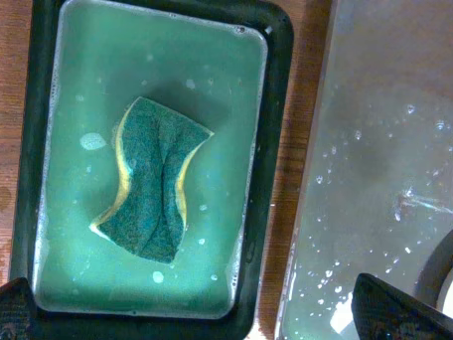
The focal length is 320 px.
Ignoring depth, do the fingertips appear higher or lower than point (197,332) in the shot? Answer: higher
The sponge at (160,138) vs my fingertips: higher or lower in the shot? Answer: higher
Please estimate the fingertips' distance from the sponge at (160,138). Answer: 6.9 in
